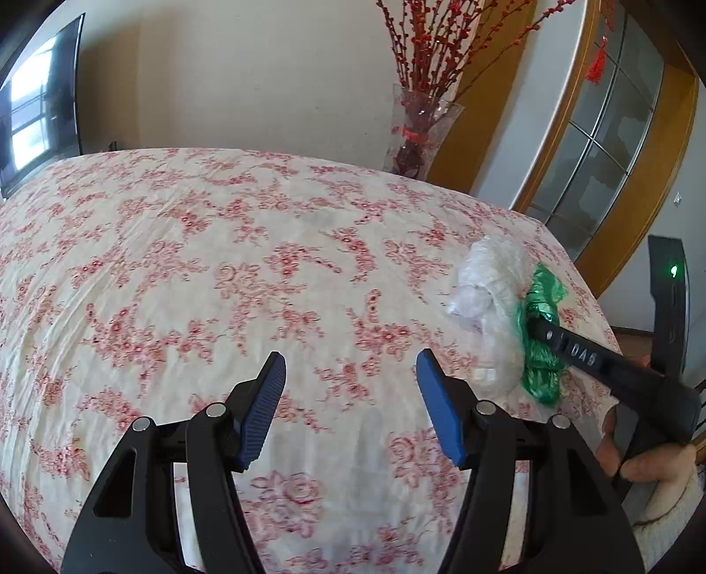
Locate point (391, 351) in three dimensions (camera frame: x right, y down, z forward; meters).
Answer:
(0.026, 0.042, 0.176)

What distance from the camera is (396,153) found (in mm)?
465

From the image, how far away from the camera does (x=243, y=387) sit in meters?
0.09

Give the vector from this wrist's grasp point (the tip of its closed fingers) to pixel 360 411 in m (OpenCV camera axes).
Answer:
(0.005, 0.036, 0.012)

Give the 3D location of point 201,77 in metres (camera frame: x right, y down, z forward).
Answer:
(-0.456, -0.633, 0.541)

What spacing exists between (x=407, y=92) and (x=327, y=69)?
0.37 meters

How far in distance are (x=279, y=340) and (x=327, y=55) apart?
0.76m

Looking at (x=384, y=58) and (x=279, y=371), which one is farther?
(x=384, y=58)

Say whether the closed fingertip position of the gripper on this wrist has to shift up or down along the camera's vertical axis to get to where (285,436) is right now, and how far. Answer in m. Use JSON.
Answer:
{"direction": "down", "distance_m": 0.043}

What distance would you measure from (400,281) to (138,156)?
471 millimetres

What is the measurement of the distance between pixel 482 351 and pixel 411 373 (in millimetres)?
68

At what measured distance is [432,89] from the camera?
0.36 m

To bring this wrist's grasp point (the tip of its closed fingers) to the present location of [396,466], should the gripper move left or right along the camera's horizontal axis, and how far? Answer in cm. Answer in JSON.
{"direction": "right", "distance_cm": 2.4}

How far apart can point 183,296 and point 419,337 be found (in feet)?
0.56

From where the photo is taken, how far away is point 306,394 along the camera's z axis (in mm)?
143

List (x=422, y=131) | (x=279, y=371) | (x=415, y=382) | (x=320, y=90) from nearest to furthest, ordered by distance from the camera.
1. (x=279, y=371)
2. (x=415, y=382)
3. (x=422, y=131)
4. (x=320, y=90)

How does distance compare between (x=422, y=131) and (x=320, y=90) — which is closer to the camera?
(x=422, y=131)

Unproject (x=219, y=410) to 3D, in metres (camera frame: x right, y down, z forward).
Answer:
(-0.041, 0.038, 0.070)

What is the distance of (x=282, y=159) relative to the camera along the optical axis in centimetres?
35.5

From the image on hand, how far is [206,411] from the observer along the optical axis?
6.9cm

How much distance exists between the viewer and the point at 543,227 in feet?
1.35

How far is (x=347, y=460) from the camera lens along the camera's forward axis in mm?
121

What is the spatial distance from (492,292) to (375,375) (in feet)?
0.36

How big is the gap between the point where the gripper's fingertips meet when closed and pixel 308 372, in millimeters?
37

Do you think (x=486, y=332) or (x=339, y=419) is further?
(x=486, y=332)

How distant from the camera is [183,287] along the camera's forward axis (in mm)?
172

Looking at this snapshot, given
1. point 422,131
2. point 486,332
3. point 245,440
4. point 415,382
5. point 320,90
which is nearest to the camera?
point 245,440
